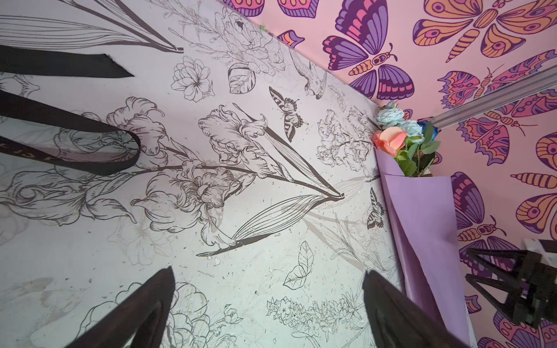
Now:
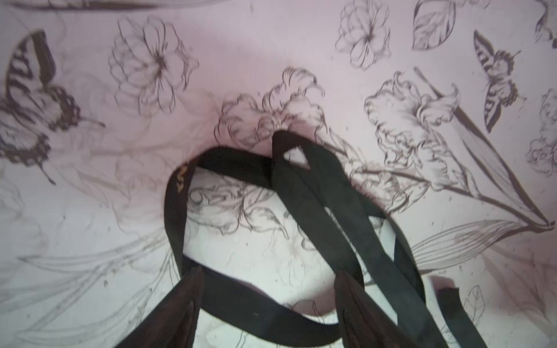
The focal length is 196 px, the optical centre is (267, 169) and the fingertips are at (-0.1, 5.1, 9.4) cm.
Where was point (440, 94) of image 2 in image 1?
[253, 119]
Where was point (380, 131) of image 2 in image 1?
[213, 140]
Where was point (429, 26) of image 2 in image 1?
[239, 81]
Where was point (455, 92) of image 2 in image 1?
[264, 118]
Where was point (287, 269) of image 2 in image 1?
[136, 250]
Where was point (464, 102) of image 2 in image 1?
[270, 124]
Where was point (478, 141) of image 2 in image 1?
[284, 147]
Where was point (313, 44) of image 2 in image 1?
[152, 84]
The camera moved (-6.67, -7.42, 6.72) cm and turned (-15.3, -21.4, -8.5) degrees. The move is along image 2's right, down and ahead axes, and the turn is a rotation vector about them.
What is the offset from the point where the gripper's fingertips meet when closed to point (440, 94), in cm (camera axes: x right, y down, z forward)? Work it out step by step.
Same point in image 1: (253, 119)
Lens distortion: small
With the camera's turn undone = (253, 119) rotated by (15.3, 21.4, 8.5) degrees = (345, 57)
Shift in x = 345 - 440 = -95 px
Pixels from centre = 345 - 267 = 78 px
Depth = (focal length * move right - pixels from centre * move ahead) / shift = (196 * (-6.67) - 78 * 6.72) / (-95) = (-1307.32 - 524.16) / (-95) = -1831.48 / (-95) = 19.3 cm
Right of the camera ≈ 17.2 cm
Down from the camera ≈ -7.0 cm
From the fingertips = (right, down, depth) - fingertips = (17.2, -7.0, 19.3) - (-0.1, 5.1, 9.4) = (17.3, -12.1, 9.9) cm
Would the fingertips close on that exact spot? no
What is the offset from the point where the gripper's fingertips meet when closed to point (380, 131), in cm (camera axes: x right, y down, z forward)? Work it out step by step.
Same point in image 1: (213, 140)
Lens distortion: small
With the camera's turn undone = (213, 140) rotated by (15.3, 21.4, 8.5) degrees = (296, 81)
Shift in x = 296 - 380 = -84 px
Pixels from centre = 296 - 267 = 29 px
Depth = (focal length * move right - pixels from centre * move ahead) / shift = (196 * (-6.67) - 29 * 6.72) / (-84) = (-1307.32 - 194.88) / (-84) = -1502.2 / (-84) = 17.9 cm
Right of the camera ≈ 10.4 cm
Down from the camera ≈ -3.3 cm
From the fingertips = (right, down, depth) - fingertips = (10.4, -3.3, 17.9) - (-0.1, 5.1, 9.4) = (10.5, -8.4, 8.5) cm
Would the fingertips close on that exact spot? no
